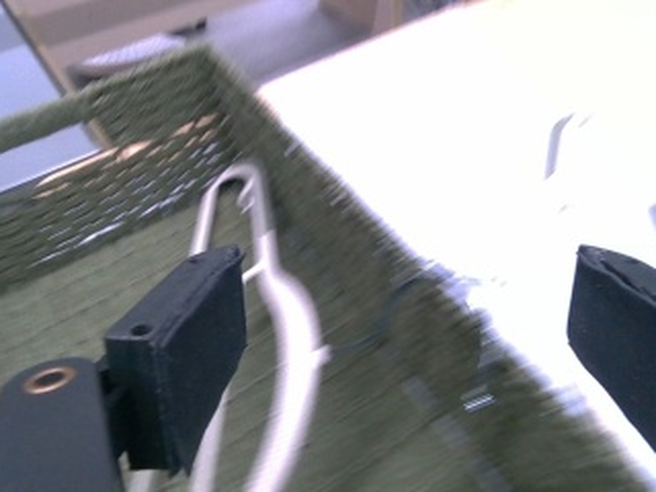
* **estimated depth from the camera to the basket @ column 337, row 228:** 24.8 centimetres
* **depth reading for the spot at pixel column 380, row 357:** 27.5 centimetres
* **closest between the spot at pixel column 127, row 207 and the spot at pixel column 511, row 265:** the spot at pixel column 511, row 265
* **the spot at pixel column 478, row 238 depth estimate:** 32.7 centimetres
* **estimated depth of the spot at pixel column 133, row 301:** 32.6 centimetres
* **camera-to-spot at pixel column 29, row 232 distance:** 33.3 centimetres
